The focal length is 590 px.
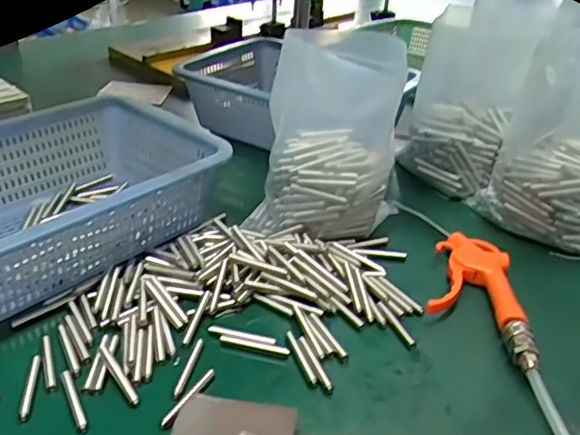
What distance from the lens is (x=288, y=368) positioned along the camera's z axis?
0.471 meters

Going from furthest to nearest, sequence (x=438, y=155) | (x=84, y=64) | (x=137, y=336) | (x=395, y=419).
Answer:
(x=84, y=64) > (x=438, y=155) > (x=137, y=336) > (x=395, y=419)

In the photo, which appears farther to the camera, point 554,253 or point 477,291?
point 554,253

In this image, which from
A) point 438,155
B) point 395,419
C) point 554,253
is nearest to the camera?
point 395,419

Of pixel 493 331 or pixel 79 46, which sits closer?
pixel 493 331

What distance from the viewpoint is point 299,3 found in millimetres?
1182

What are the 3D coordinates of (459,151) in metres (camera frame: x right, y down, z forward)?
(0.200, -0.078, 0.694)

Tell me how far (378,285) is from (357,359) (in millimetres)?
96

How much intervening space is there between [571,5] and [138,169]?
23.86 inches

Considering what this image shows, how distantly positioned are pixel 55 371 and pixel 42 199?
281mm

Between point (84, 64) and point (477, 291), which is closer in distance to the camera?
point (477, 291)

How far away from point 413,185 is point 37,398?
0.544 metres

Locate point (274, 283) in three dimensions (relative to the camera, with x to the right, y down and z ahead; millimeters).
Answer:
(-15, 61, 542)

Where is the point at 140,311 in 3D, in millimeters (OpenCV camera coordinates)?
(-130, 81, 509)

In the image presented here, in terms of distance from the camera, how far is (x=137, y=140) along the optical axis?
0.699m

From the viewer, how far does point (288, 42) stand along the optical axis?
1.918 ft

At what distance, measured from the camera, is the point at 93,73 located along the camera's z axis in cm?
119.0

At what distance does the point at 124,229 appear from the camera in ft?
1.890

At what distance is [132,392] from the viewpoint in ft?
1.428

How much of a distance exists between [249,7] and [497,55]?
752 millimetres

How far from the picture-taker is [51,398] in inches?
17.10

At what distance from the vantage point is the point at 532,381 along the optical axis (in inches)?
17.70

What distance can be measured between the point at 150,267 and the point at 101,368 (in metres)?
0.132
